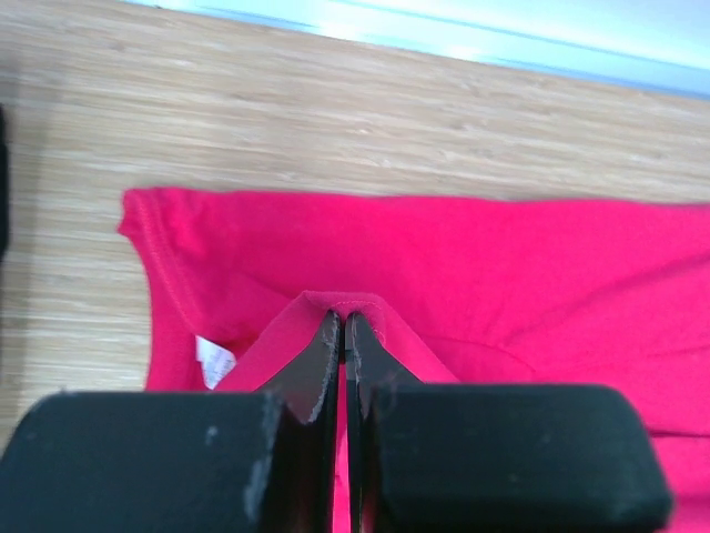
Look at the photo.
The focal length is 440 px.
Measured from the camera, the spot at pixel x=343, y=203 is 29.0 centimetres away.
The actual distance between the spot at pixel x=440, y=355 and the spot at pixel x=343, y=203 is close to 12.0 centimetres.
Straight-line distance, the spot at pixel x=277, y=26 to the spot at pixel x=405, y=227: 16.2 centimetres.
The range from the camera to the spot at pixel x=405, y=227 is 29.5 centimetres.
